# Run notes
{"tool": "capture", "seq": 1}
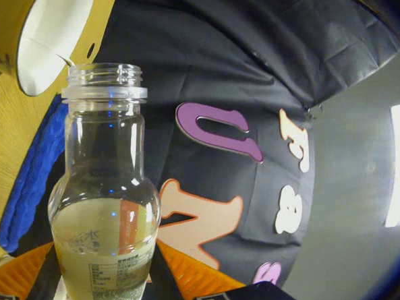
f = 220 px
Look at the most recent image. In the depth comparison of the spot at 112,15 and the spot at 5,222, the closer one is the spot at 5,222.
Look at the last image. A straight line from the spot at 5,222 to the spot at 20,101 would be twenty-five centimetres long.
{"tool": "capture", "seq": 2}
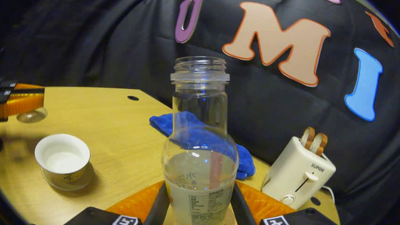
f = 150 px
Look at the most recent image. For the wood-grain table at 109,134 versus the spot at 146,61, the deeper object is the spot at 146,61.
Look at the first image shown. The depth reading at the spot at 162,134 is seventy-one centimetres.
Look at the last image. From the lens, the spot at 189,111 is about nine centimetres away.
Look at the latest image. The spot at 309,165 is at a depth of twenty-two centimetres.
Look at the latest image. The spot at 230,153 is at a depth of nine centimetres.
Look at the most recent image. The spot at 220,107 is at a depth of nine centimetres.
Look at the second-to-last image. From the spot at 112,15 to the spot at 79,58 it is fifty-five centimetres.
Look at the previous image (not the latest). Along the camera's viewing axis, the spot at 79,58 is forty-two centimetres out.
